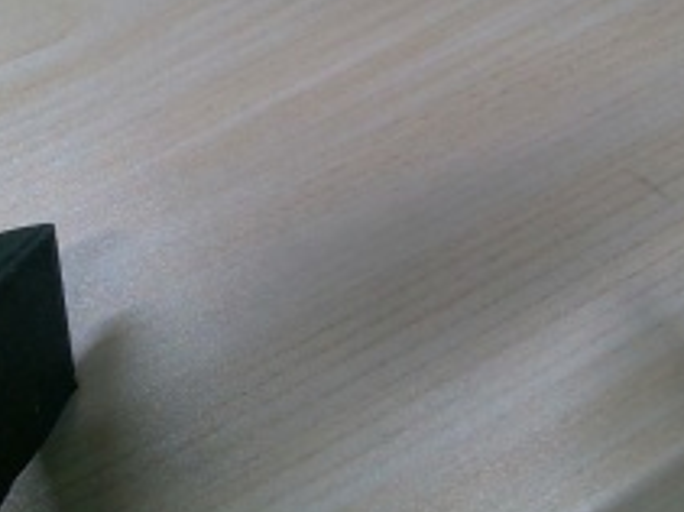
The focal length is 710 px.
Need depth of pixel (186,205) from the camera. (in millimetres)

About 110 millimetres from the camera.

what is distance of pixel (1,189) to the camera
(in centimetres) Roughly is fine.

Roughly 11 centimetres from the viewpoint.

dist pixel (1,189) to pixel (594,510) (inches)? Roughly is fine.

4 inches

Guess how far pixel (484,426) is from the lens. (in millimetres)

97 millimetres or so.

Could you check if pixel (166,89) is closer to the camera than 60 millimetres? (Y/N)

N

